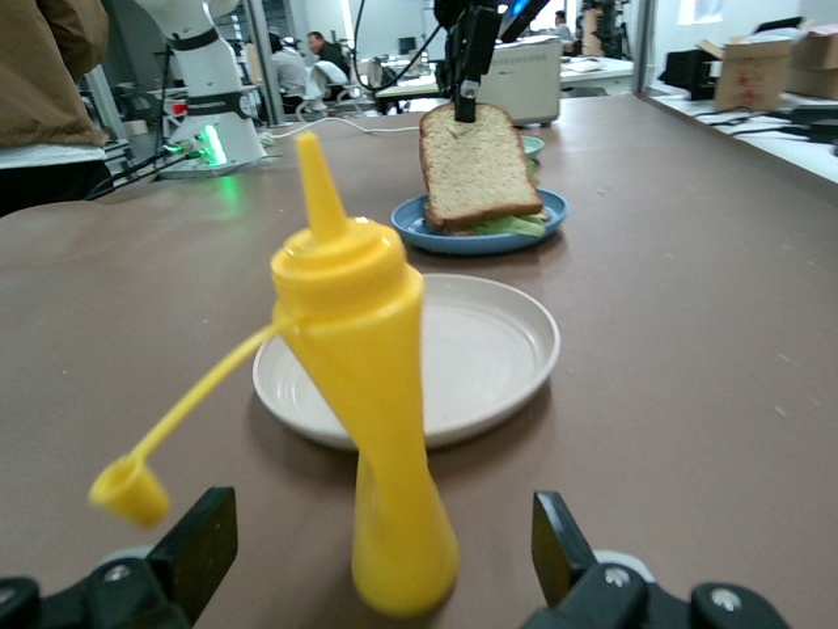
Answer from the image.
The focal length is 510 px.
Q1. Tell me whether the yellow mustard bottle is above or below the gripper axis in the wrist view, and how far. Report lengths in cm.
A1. up 7.0

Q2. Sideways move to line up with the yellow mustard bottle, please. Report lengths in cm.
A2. left 0.6

